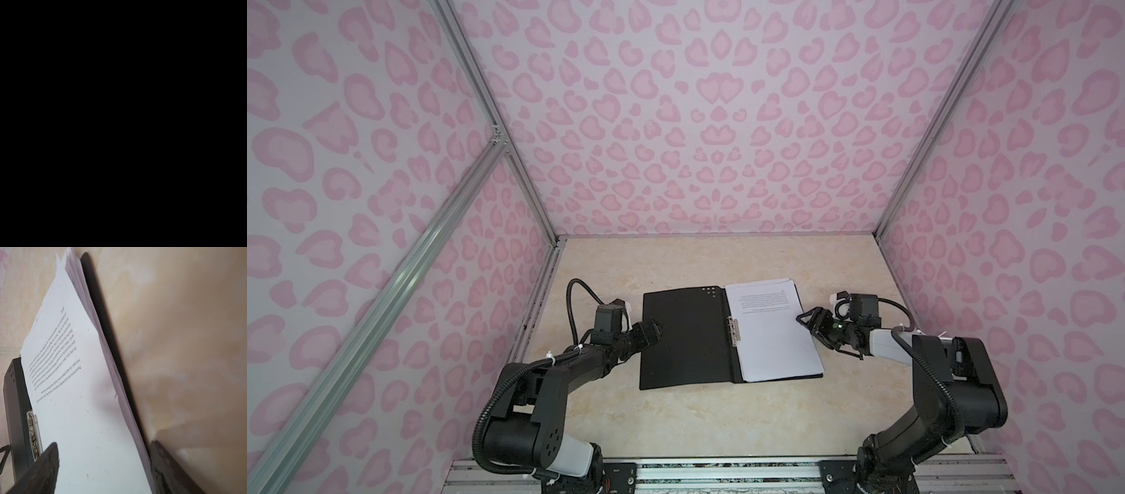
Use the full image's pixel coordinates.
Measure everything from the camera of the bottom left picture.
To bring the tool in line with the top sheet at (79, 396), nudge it left.
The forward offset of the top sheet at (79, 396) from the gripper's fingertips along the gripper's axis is 5 centimeters.
